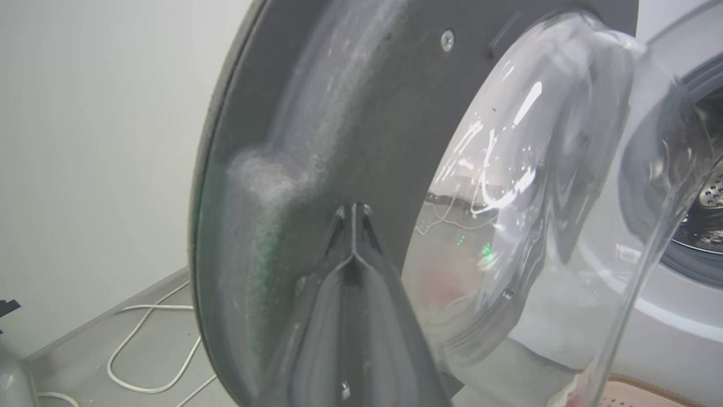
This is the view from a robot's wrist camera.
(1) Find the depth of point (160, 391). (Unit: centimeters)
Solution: about 59.5 cm
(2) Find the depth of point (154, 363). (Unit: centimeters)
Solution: about 65.5 cm
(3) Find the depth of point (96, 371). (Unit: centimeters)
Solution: about 62.9 cm
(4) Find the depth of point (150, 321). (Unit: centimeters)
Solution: about 75.2 cm
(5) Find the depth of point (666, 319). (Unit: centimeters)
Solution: about 41.0 cm
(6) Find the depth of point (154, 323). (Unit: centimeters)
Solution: about 74.8 cm
